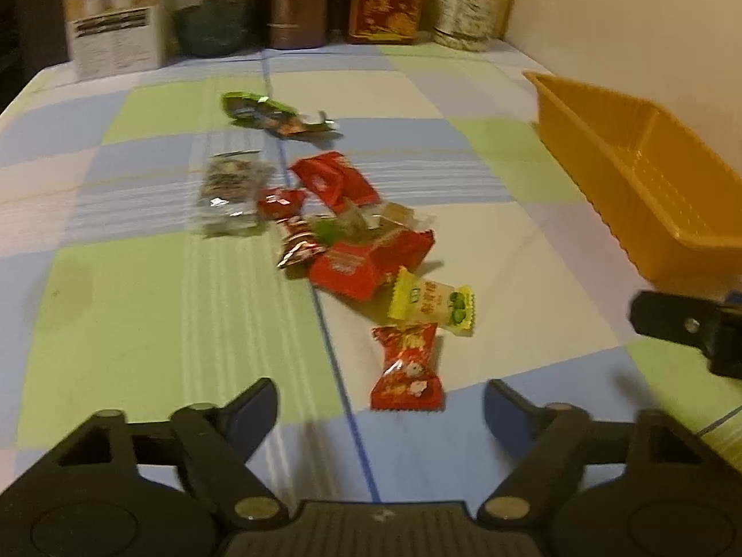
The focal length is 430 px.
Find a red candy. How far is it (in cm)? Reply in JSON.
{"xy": [408, 385], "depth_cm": 19.4}
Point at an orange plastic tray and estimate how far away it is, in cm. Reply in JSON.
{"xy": [675, 207], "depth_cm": 36.9}
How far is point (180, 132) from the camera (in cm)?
35.5
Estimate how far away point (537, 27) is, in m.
0.628
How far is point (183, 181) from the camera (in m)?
0.301
